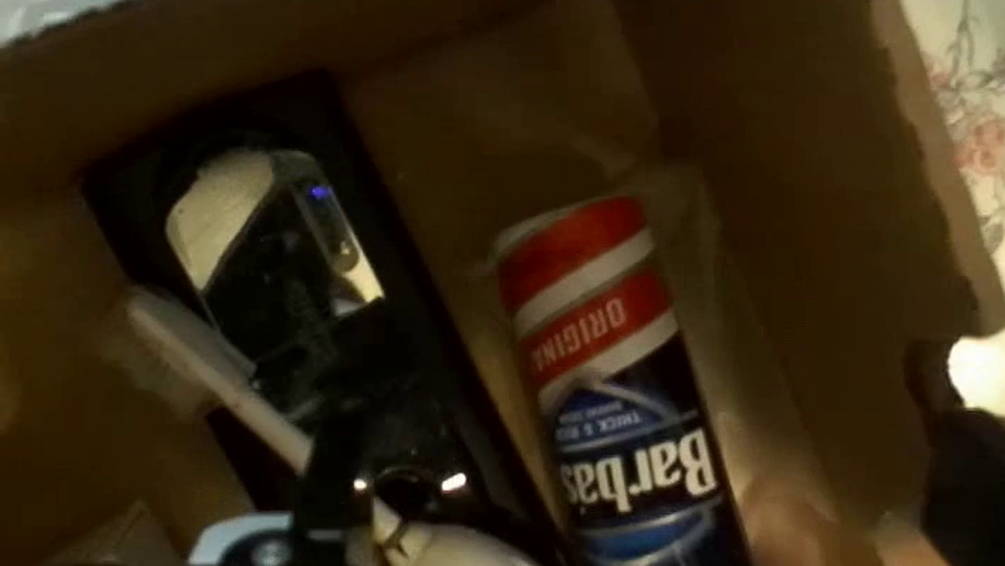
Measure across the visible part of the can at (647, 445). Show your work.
Real span ≈ 3.2 cm
Edge pixels: (558, 471), (710, 427)
Span in the image = √((710 − 558)² + (471 − 427)²) = 158 px
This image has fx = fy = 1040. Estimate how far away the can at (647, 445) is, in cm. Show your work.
Depth = focal length × real span / span in the image = 1040 × 3.2 / 158 = 21.1 cm
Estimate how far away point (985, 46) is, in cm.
27.9
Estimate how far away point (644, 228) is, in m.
0.219
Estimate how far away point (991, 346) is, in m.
0.282
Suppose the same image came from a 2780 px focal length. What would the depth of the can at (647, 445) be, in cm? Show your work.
Depth = focal length × real span / span in the image = 2780 × 3.2 / 158 = 56.3 cm
